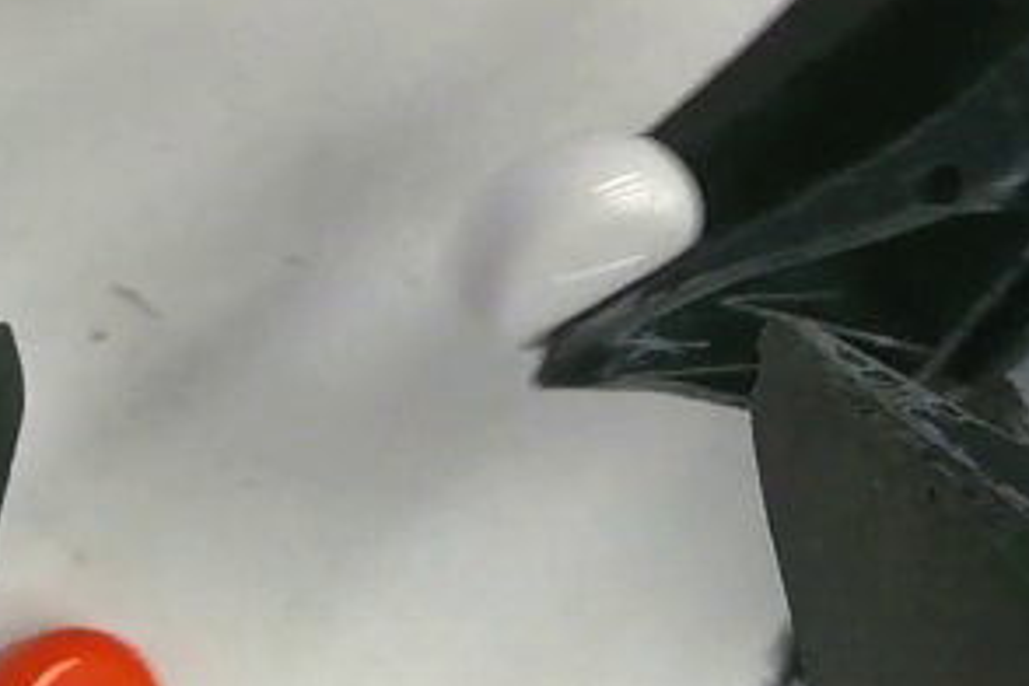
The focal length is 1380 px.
what is distance of the white earbud to the camera
I need it in cm.

24.4 cm

how big is the white earbud lengthwise
I need it in cm.

4.8 cm

